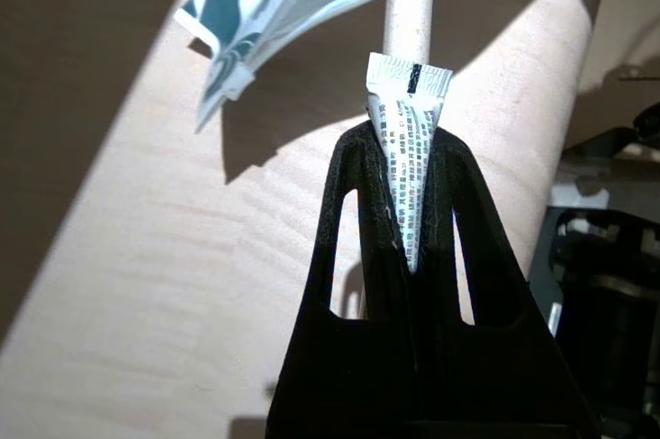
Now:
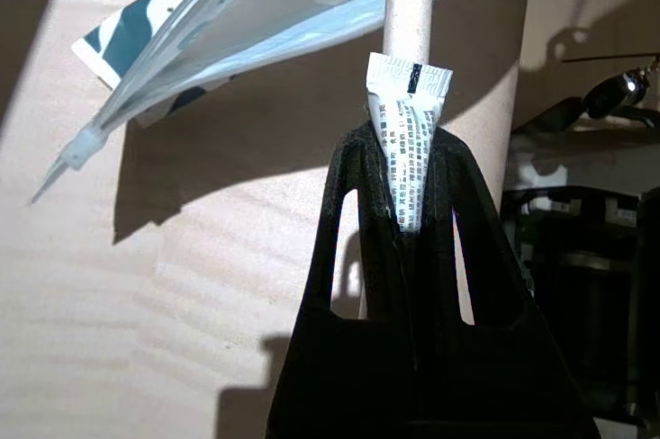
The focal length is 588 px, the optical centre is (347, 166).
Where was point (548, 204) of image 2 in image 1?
[586, 227]
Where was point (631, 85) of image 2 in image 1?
out of view
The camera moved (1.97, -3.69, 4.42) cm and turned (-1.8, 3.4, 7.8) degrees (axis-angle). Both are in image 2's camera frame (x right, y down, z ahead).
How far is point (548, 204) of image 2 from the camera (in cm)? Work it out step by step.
In image 1: (586, 227)
Lens distortion: small
With the camera's turn undone = (586, 227) rotated by (1.8, -3.4, -7.8) degrees = (551, 177)
Parallax in y = 177 - 204 = -27 px
Pixels from centre = 177 - 166 = 11 px
Depth = (focal length * move down - pixels from centre * move ahead) / parallax = (588 * (-3.69) - 11 * 4.42) / (-27) = (-2169.72 - 48.62) / (-27) = -2218.34 / (-27) = 82.2 cm
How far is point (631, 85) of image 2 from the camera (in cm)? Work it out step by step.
In image 1: out of view, so can't triangulate
Depth ≈ 47.6 cm
